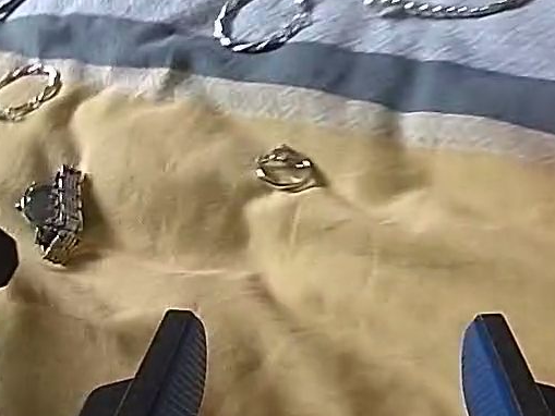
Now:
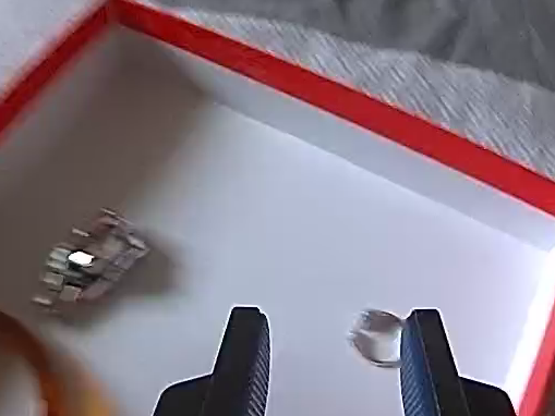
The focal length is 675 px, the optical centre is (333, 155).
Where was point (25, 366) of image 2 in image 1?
out of view
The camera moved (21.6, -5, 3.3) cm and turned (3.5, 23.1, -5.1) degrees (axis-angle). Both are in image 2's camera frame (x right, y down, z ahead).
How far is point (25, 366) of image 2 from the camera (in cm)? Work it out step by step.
Same point in image 1: out of view, so can't triangulate
Depth by eye ≈ 20.1 cm
